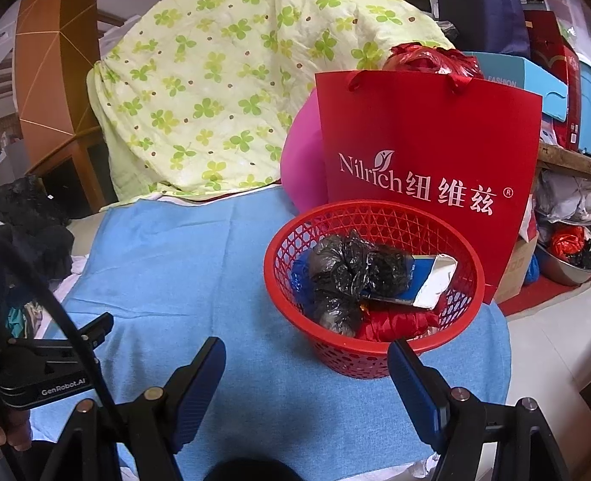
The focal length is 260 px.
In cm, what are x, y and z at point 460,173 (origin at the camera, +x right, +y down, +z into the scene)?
(20.2, -8.8, 27.2)

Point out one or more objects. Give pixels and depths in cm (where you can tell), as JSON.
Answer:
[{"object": "pink cushion", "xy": [301, 164], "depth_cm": 58.0}, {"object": "red mesh basket", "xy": [342, 356]}, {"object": "green clover quilt", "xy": [214, 87], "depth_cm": 95.3}, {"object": "blue towel", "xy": [180, 267], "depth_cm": 55.0}, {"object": "red Nilrich paper bag", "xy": [428, 160], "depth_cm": 29.0}]

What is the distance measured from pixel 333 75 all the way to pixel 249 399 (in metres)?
0.459

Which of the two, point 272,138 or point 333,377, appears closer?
point 333,377

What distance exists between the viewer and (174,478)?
0.130 ft

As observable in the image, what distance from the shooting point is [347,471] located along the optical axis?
0.725ft

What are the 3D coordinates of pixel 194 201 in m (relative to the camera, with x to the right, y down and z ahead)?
(-0.379, -0.151, 0.930)

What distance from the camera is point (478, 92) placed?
0.202 meters

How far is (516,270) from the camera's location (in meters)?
0.710

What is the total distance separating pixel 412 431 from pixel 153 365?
1.247 feet

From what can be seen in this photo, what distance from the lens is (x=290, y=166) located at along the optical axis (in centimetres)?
62.6

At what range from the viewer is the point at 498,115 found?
20.3cm

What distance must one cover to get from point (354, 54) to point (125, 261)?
859mm

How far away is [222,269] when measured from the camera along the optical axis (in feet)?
1.667

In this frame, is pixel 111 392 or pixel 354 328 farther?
pixel 111 392

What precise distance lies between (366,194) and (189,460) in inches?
17.83

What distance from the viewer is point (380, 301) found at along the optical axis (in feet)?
0.771
